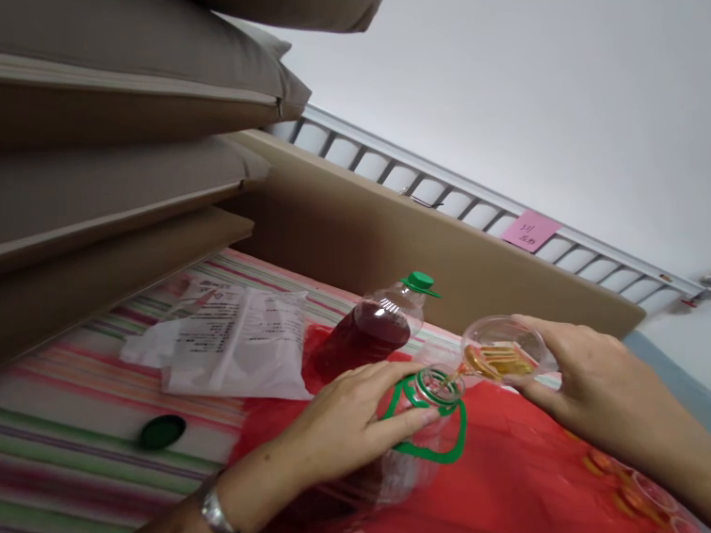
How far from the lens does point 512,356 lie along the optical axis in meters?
0.269

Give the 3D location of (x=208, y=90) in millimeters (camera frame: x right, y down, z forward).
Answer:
(-140, -225, 304)

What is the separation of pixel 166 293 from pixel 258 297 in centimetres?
16.0

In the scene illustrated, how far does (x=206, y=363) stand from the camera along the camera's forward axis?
44.1cm

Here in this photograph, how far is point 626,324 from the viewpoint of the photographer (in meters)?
0.891

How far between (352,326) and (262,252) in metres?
0.518

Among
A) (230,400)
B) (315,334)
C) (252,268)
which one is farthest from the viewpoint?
(252,268)

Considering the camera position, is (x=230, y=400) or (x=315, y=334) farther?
(x=315, y=334)

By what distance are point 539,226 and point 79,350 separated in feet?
3.596

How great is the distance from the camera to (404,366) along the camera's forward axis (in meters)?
0.247

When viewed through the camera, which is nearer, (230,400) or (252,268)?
(230,400)

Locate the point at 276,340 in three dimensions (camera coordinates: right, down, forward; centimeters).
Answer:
(-12.4, 15.9, 49.7)

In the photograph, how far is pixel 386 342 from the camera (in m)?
0.487

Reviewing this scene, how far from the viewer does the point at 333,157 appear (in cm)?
89.5

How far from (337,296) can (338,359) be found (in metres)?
0.311

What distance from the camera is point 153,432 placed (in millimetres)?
360

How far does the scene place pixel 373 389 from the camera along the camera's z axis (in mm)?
230

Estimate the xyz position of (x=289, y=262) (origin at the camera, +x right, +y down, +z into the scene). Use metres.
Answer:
(-0.186, -0.015, 0.885)

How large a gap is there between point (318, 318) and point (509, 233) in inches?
27.37

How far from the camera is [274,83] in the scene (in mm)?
409

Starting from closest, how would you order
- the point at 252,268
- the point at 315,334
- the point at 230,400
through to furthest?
1. the point at 230,400
2. the point at 315,334
3. the point at 252,268

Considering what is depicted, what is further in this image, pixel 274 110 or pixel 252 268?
pixel 252 268

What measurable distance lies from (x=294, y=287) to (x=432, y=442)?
0.572m
